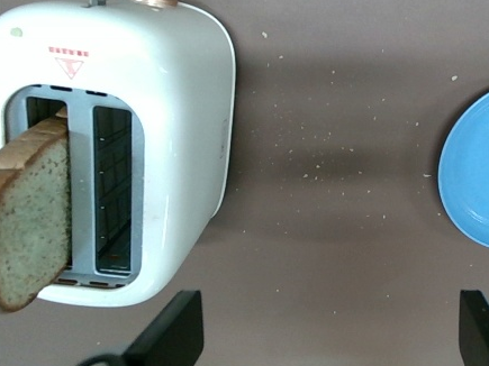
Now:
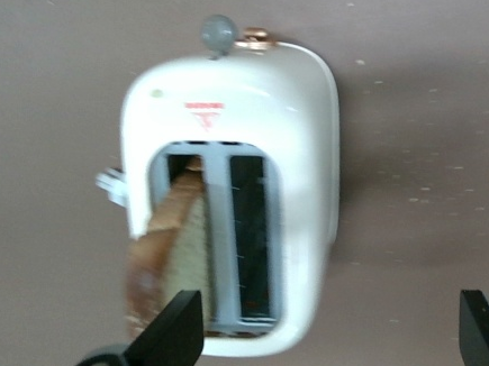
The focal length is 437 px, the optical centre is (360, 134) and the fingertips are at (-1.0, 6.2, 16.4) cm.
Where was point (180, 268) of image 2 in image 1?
[19, 209]
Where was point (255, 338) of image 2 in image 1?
[109, 289]
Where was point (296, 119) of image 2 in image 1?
[167, 80]
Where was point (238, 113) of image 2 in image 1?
[105, 65]
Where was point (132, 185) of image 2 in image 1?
out of view
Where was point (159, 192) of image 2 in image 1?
[15, 133]
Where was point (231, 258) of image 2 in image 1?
[90, 208]
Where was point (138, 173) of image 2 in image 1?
out of view
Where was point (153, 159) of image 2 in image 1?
[10, 99]
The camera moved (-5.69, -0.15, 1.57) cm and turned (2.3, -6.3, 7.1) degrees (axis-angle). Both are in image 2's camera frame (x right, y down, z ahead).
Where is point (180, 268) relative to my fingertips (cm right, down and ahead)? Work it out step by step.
Same point in image 1: (19, 209)
Lens distortion: small
Corrected for the turn = (19, 209) rotated by (-2.3, 6.3, -7.1) degrees = (100, 257)
Disparity in x = 100 - 180 = -80 px
Pixels from centre = 100 - 360 = -260 px
Depth = (focal length * move right - pixels from centre * move ahead) / disparity = (437 * (-5.69) - (-260) * 1.57) / (-80) = (-2486.53 - (-408.2)) / (-80) = -2078.33 / (-80) = 26.0 cm
Right of the camera = (x - centre x) * depth / focal length = (180 - 360) * 26.0 / 437 = -10.7 cm
Down from the camera = (y - centre y) * depth / focal length = (268 - 134) * 26.0 / 437 = 8.0 cm
Offset = (right, down, depth) - fingertips = (-10.7, 8.0, 26.0) - (-1.0, 6.2, 16.4) = (-9.7, 1.8, 9.6) cm
Between the fingers? no
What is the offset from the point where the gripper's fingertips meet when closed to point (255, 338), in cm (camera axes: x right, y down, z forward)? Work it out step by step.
Same point in image 1: (109, 289)
Lens distortion: small
Corrected for the turn = (109, 289) rotated by (-2.3, 6.3, -7.1) degrees = (187, 326)
Disparity in x = 187 - 255 = -68 px
Pixels from centre = 187 - 360 = -173 px
Depth = (focal length * move right - pixels from centre * move ahead) / disparity = (437 * (-5.69) - (-173) * 1.57) / (-68) = (-2486.53 - (-271.61)) / (-68) = -2214.92 / (-68) = 32.6 cm
Right of the camera = (x - centre x) * depth / focal length = (255 - 360) * 32.6 / 437 = -7.8 cm
Down from the camera = (y - centre y) * depth / focal length = (338 - 134) * 32.6 / 437 = 15.2 cm
Offset = (right, down, depth) - fingertips = (-7.8, 15.2, 32.6) - (-1.0, 6.2, 16.4) = (-6.8, 9.0, 16.2) cm
Between the fingers? no
